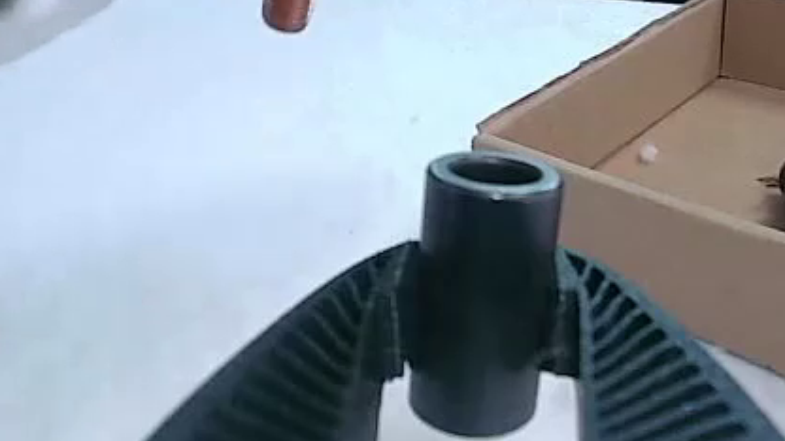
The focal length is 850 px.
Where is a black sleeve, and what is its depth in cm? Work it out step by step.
Pixel: (487, 287)
Edge pixels: (475, 438), (504, 155)
Size in pixels = sqrt((504 - 475)^2 + (438 - 155)^2) = 284 px
Physical size ≈ 4.3 cm
Distance = focal length * physical size / size in pixels = 850 * 4.3 / 284 = 12.9 cm
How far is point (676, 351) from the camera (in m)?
0.104
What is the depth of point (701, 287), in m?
0.258
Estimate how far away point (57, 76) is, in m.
0.505
